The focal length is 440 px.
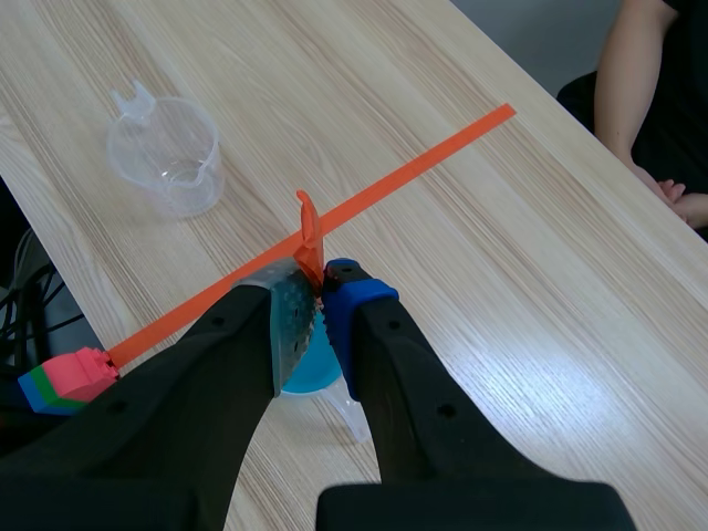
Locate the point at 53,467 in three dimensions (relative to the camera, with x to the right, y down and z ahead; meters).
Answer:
(-0.038, 0.025, 0.053)

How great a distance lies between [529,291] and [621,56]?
0.499 m

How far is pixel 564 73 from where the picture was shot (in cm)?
105.8

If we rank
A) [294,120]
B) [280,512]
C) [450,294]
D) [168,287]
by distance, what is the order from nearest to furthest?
[280,512], [168,287], [450,294], [294,120]

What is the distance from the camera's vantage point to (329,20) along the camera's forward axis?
570mm

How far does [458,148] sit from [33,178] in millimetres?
464

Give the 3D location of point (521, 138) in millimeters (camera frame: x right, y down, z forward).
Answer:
(200, -155, 538)

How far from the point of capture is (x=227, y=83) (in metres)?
0.513

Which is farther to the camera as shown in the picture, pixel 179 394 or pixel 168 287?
pixel 168 287

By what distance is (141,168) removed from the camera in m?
0.429

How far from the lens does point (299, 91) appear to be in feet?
1.711

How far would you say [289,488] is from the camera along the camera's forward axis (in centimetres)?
36.9

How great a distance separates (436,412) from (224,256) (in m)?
0.400

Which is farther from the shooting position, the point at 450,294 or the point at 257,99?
the point at 257,99

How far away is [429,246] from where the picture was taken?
46.9 centimetres

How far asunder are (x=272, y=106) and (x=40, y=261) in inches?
37.33

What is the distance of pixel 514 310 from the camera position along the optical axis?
455mm

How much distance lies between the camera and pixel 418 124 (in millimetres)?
526

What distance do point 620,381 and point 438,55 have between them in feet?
1.472

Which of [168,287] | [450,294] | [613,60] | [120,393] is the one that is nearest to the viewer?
[120,393]

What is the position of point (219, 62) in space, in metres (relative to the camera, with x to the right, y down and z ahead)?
(-0.172, -0.244, 0.523)

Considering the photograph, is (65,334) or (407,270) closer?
(407,270)

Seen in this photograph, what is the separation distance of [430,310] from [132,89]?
1.381 feet
